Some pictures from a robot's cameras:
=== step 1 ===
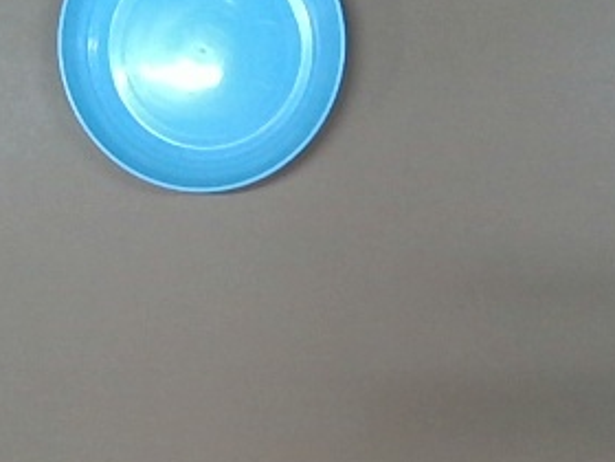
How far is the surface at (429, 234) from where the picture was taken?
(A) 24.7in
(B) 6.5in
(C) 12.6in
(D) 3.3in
(A) 24.7in
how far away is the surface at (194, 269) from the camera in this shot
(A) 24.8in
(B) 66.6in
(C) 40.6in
(A) 24.8in
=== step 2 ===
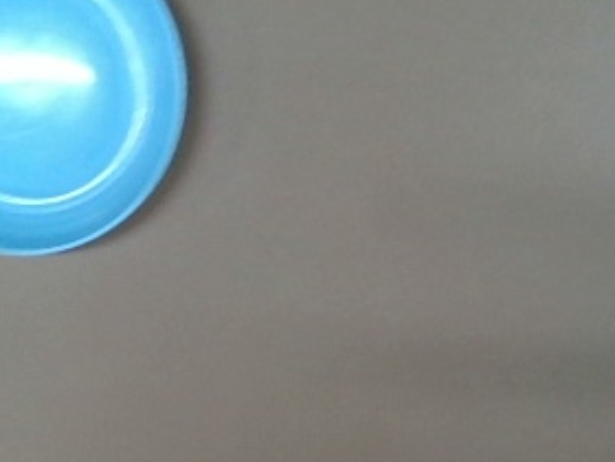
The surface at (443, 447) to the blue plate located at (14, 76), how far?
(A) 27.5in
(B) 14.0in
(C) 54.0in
(B) 14.0in
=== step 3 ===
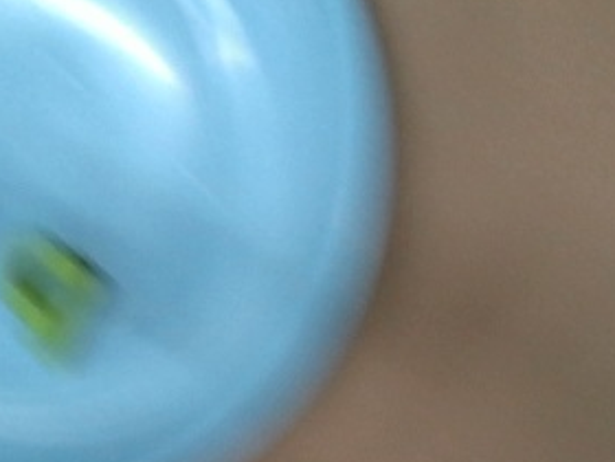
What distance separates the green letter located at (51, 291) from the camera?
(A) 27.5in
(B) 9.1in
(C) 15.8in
(B) 9.1in
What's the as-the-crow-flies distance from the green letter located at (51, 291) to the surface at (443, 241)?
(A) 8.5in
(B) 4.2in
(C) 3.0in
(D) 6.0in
(B) 4.2in
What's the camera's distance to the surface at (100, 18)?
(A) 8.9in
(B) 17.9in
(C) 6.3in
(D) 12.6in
(A) 8.9in
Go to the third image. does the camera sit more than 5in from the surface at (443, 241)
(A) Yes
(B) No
(A) Yes
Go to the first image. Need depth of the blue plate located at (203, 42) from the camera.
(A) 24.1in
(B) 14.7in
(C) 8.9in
(A) 24.1in
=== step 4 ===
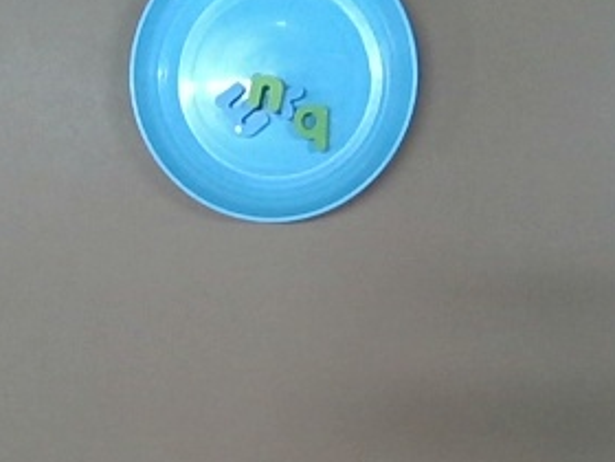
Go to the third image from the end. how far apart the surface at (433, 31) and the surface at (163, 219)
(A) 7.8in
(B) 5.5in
(A) 7.8in
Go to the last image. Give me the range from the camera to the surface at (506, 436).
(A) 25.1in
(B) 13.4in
(A) 25.1in
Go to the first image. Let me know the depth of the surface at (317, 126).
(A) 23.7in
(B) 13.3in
(A) 23.7in
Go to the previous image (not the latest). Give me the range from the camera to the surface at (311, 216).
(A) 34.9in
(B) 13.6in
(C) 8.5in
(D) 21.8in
(C) 8.5in
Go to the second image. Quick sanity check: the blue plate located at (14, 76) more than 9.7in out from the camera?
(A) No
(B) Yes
(B) Yes
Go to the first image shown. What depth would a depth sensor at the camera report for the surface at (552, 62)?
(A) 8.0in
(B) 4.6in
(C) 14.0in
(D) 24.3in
(D) 24.3in
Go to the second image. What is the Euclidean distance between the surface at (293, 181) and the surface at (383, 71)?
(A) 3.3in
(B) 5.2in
(A) 3.3in
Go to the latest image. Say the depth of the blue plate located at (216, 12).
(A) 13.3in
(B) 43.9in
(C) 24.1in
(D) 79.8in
(C) 24.1in
